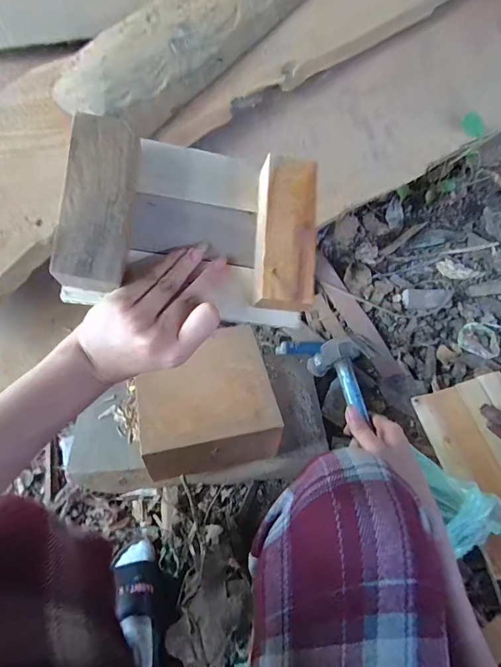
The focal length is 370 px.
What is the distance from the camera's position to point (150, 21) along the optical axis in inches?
33.74

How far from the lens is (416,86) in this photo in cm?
102.6

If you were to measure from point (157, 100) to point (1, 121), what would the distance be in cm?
36.0

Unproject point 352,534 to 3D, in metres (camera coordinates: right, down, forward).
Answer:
(0.071, 0.141, 0.259)

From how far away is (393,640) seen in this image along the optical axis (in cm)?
24.9

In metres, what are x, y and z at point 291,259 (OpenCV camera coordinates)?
(0.033, -0.059, 0.295)

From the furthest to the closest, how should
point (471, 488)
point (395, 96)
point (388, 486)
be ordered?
point (395, 96) → point (471, 488) → point (388, 486)

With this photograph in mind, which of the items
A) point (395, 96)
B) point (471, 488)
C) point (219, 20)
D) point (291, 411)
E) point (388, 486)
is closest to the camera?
point (388, 486)

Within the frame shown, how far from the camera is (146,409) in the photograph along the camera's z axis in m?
0.589

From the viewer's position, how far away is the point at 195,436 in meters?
0.565

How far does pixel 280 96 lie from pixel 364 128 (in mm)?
235

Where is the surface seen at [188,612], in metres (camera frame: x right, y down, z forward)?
(-0.101, 0.455, 0.605)

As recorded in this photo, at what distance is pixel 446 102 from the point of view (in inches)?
41.08

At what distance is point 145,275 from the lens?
0.933 ft

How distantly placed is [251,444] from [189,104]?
30.47 inches

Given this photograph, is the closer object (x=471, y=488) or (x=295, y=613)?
(x=295, y=613)

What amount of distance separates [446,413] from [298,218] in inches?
24.56

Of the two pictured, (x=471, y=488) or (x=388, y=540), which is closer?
(x=388, y=540)

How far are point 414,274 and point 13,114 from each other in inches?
42.92

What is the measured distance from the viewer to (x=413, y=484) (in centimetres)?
39.2

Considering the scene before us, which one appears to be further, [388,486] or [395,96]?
[395,96]

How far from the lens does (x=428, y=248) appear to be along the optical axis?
1114 mm

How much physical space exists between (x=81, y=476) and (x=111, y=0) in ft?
3.782
